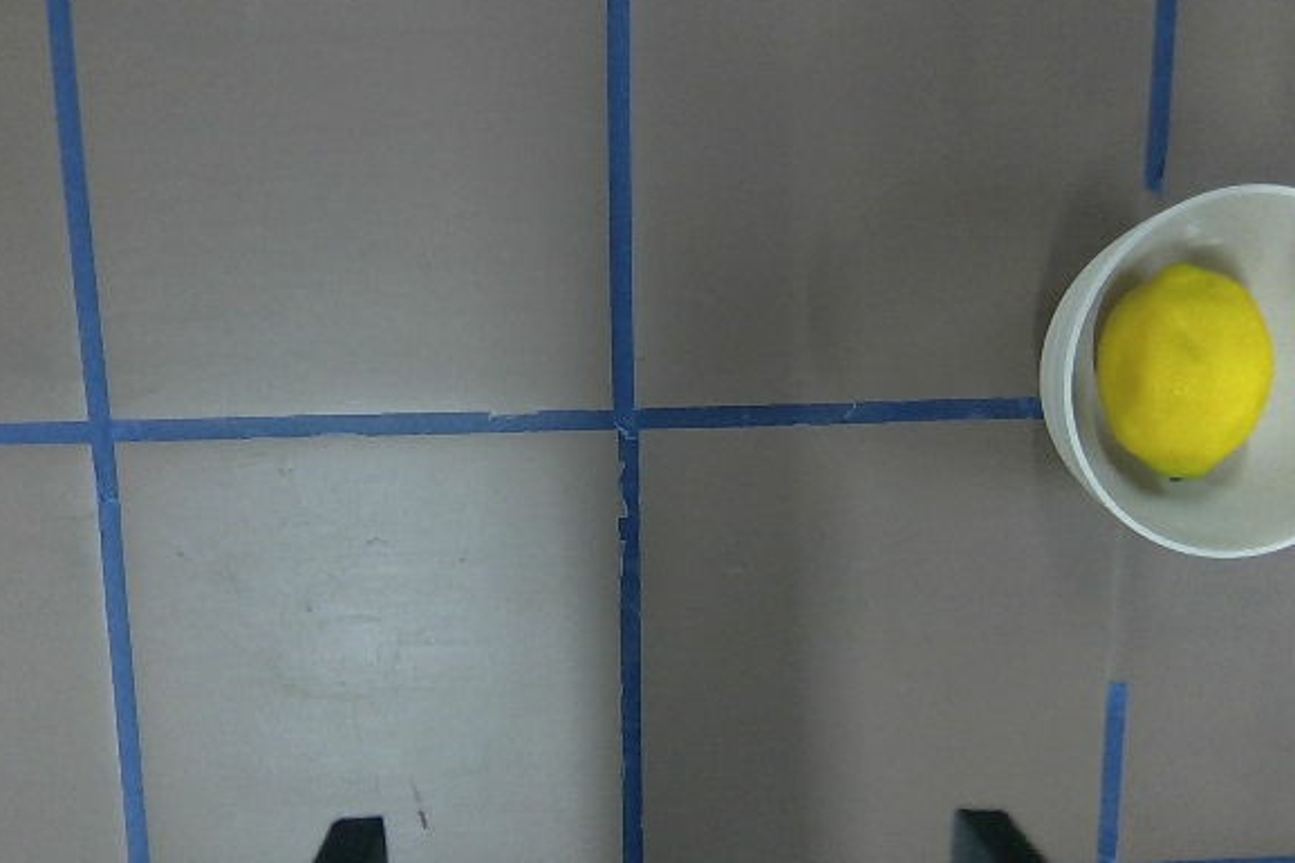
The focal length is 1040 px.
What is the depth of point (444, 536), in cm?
48.8
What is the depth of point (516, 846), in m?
0.515
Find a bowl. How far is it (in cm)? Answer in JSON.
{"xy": [1233, 512], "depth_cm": 46.3}
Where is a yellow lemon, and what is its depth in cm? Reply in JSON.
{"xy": [1184, 350], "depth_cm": 42.8}
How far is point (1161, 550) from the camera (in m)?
0.504
